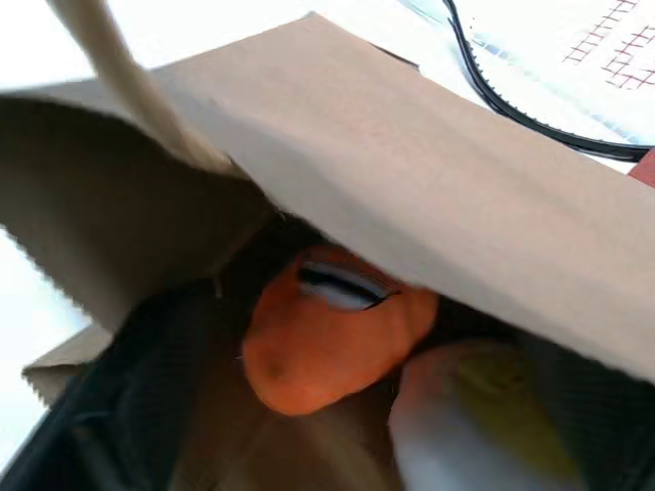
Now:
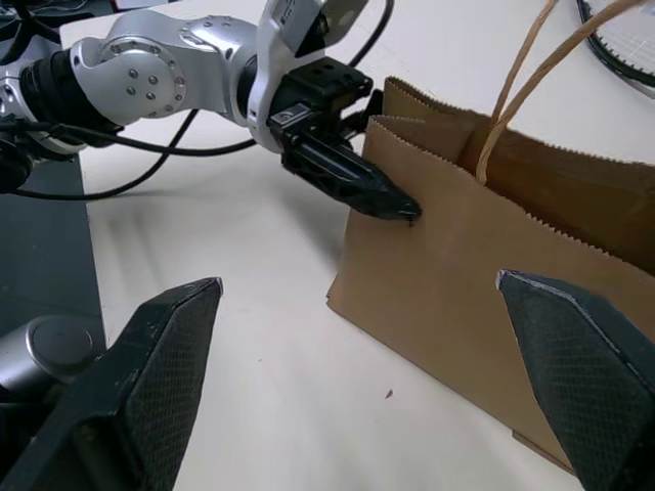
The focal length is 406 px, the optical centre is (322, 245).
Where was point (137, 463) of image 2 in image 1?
on the gripper
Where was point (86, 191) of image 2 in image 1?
out of view
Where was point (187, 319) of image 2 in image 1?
on the gripper
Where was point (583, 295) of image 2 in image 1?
on the gripper
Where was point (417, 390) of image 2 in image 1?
out of view
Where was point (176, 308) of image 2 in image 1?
on the gripper
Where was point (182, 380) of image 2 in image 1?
on the gripper
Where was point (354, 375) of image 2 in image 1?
out of view
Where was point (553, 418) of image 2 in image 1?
on the gripper
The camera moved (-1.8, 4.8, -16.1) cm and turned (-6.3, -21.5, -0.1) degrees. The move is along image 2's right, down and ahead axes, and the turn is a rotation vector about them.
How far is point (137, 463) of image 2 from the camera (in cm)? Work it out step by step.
Same point in image 1: it moves with the camera, so can't triangulate
Estimated depth ≈ 5.9 cm
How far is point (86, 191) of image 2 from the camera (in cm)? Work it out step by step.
Same point in image 1: out of view, so can't triangulate
Estimated depth ≈ 35.5 cm
